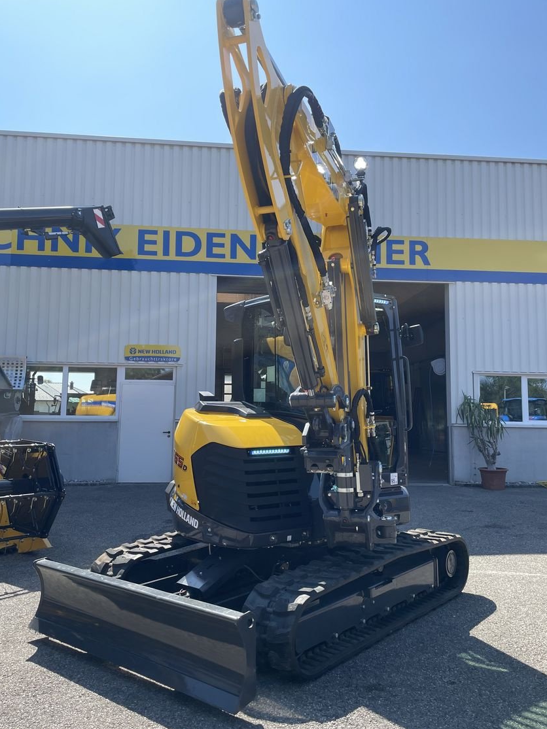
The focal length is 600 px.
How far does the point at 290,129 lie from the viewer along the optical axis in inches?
153

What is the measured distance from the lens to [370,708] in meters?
3.27

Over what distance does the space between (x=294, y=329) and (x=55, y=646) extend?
275cm

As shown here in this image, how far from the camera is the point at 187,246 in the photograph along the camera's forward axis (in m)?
12.7

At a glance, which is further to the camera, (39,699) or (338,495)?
(338,495)

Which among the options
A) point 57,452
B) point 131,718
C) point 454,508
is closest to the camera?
point 131,718

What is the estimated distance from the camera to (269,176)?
146 inches

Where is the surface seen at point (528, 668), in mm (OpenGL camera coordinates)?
(1620, -1934, -3801)

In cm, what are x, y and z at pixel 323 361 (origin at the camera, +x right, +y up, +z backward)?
(34, 2, -406)

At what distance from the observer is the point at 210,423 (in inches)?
170

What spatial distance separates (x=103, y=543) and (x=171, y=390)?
552cm

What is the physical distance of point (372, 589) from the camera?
13.9ft

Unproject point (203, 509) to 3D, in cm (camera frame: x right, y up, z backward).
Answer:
(-50, -104, -426)

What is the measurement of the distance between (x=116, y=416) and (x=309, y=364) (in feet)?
29.7

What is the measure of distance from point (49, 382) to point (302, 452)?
941 centimetres

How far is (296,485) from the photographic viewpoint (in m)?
4.33

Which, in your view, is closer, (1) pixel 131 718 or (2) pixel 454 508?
(1) pixel 131 718

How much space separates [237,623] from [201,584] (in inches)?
41.5

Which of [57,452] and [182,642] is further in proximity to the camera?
[57,452]

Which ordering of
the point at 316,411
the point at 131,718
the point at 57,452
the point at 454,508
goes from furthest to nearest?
the point at 57,452 > the point at 454,508 > the point at 316,411 > the point at 131,718

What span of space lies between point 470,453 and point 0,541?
9.54m

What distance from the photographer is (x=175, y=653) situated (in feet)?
11.3

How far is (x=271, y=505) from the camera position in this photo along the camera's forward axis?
4205 millimetres
